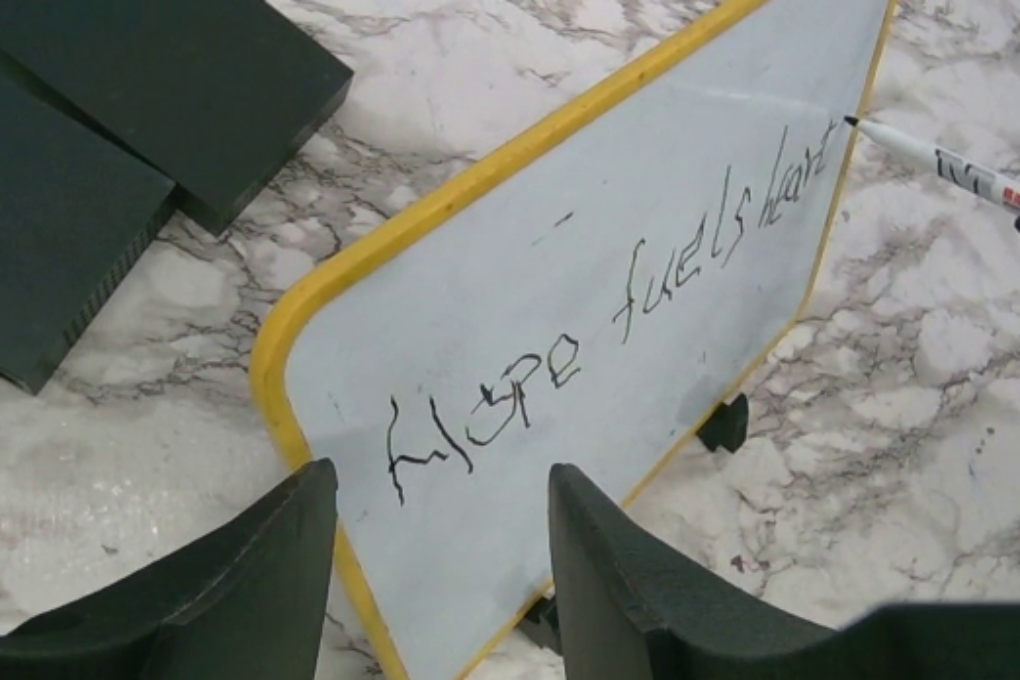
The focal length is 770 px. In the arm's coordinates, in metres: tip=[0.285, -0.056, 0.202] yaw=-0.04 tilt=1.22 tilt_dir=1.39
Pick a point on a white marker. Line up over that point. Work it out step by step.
White marker: pixel (997, 188)
Spot straight below the gripper: (375, 519)
Error right in the picture ≈ 0.228 m
Error up in the picture ≈ 0.131 m
Picture right, in the arm's axes = (cos(yaw), sin(yaw)) = (cos(-0.04), sin(-0.04)) = (0.999, -0.040)
Picture up, in the arm's axes = (-sin(yaw), cos(yaw)) = (0.040, 0.999)
Move = error right × picture right + error up × picture up = 0.228 × (0.999, -0.040) + 0.131 × (0.040, 0.999) = (0.233, 0.122) m
Goal = tip + move = (0.285, -0.056) + (0.233, 0.122) = (0.518, 0.066) m
Length of the move = √(0.233² + 0.122²) = 0.263 m
Lined up to begin with (within 0.02 m)? 0.263 ≥ 0.02, so no
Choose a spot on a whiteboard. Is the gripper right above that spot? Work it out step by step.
Whiteboard: pixel (567, 305)
Spot straight below the gripper: (375, 519)
Error right in the picture ≈ 0.051 m
Error up in the picture ≈ 0.062 m
Picture right, in the arm's axes = (cos(yaw), sin(yaw)) = (cos(-0.04), sin(-0.04)) = (0.999, -0.040)
Picture up, in the arm's axes = (-sin(yaw), cos(yaw)) = (0.040, 0.999)
Move = error right × picture right + error up × picture up = 0.051 × (0.999, -0.040) + 0.062 × (0.040, 0.999) = (0.053, 0.060) m
Goal = tip + move = (0.285, -0.056) + (0.053, 0.060) = (0.338, 0.004) m
Length of the move = √(0.053² + 0.060²) = 0.080 m
Lined up (within 0.02 m)? 0.080 ≥ 0.02, so no
